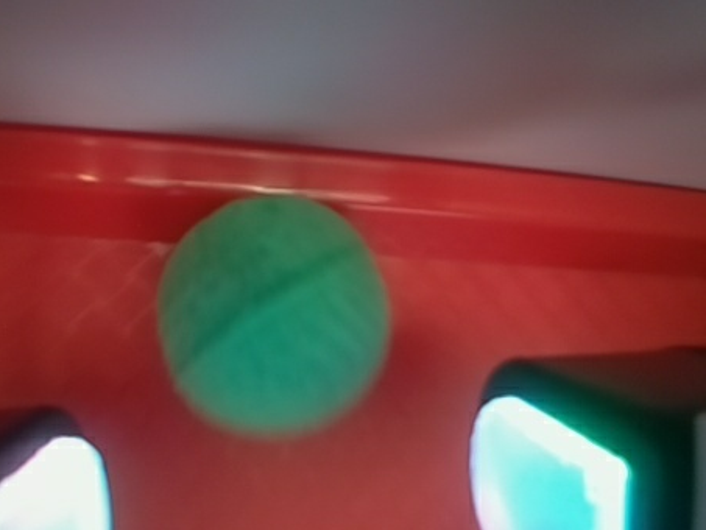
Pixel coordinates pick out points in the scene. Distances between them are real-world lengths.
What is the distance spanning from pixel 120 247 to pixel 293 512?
67mm

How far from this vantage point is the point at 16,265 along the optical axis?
97 mm

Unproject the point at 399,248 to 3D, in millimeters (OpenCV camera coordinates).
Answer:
(10, -4, 115)

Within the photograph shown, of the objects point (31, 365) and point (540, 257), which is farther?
point (540, 257)

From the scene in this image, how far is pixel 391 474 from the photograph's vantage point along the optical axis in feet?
0.374

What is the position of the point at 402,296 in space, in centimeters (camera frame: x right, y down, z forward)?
(1.1, 0.7, 11.6)

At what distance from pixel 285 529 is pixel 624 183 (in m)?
0.104

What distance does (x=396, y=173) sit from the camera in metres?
0.103

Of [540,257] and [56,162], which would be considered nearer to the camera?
[56,162]

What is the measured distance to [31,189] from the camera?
0.089 meters

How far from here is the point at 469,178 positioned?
0.107m

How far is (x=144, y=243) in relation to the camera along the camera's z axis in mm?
104

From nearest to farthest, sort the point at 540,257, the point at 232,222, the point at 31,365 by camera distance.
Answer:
1. the point at 232,222
2. the point at 31,365
3. the point at 540,257

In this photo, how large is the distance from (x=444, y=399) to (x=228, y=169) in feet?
0.226

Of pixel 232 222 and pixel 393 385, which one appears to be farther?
pixel 393 385

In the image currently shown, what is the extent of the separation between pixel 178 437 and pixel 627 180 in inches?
4.34

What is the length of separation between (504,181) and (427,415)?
0.053m

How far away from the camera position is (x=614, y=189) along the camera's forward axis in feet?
0.373

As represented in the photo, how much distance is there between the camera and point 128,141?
0.304 ft

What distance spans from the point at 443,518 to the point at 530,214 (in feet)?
0.228

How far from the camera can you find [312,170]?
0.100 metres

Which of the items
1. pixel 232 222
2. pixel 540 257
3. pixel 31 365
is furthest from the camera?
pixel 540 257

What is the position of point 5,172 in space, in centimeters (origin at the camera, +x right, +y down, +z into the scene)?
(-6.4, -1.7, 8.7)
